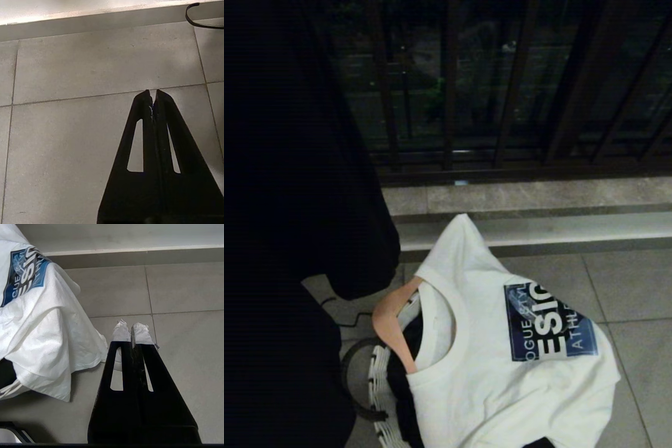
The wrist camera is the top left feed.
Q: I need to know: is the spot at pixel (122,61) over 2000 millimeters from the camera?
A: no
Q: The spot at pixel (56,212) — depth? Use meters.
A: 0.662 meters
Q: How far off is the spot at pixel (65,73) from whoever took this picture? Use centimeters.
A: 78.0 centimeters
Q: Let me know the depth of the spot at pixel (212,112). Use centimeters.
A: 68.1 centimeters
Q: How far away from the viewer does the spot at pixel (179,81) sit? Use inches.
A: 28.5 inches
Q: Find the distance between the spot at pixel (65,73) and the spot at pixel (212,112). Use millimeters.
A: 449 millimeters
